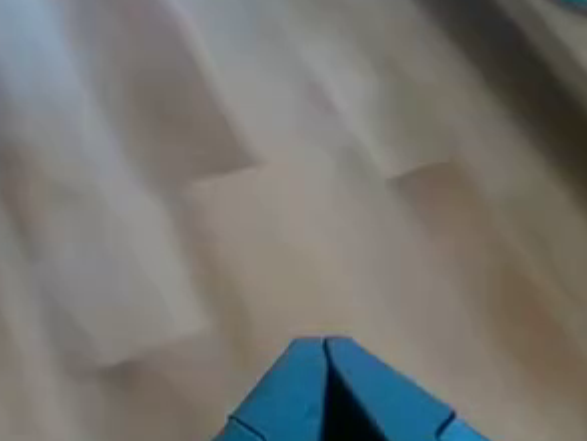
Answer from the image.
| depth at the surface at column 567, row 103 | 312mm |
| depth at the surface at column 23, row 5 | 237mm |
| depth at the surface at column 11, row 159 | 200mm |
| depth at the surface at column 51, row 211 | 195mm |
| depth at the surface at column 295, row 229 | 221mm |
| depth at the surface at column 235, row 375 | 185mm |
